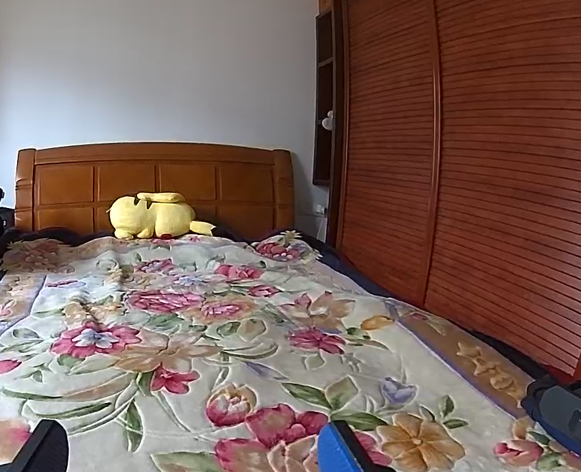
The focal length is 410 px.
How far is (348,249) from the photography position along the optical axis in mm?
1895

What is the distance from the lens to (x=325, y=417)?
2.036 feet

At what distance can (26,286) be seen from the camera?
1.079 meters

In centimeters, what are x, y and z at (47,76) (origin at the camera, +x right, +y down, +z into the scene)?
(-108.2, -84.4, 160.2)

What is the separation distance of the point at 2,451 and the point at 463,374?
2.769 ft

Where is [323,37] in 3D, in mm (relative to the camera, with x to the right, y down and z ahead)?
(230, -1078, 2014)

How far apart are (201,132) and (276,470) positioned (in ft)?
5.710

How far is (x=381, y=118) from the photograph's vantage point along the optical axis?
161.7 centimetres

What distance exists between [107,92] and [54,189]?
21.10 inches

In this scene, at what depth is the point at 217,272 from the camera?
142.3 centimetres

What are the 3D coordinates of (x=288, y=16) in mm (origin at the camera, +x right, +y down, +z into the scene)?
(60, -1209, 1999)

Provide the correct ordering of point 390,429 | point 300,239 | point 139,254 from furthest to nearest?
point 300,239, point 139,254, point 390,429

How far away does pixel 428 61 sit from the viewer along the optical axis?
1.279 m

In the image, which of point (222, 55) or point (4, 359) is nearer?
point (4, 359)

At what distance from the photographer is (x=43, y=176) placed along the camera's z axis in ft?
5.322

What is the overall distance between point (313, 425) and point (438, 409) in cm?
24.9

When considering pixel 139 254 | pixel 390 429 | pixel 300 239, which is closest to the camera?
pixel 390 429

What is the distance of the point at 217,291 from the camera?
122.5cm

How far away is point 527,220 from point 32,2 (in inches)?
86.65

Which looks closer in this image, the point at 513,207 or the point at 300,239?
the point at 513,207

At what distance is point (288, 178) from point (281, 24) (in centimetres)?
85.6

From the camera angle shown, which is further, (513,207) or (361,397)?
(513,207)

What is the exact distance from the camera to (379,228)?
5.412ft
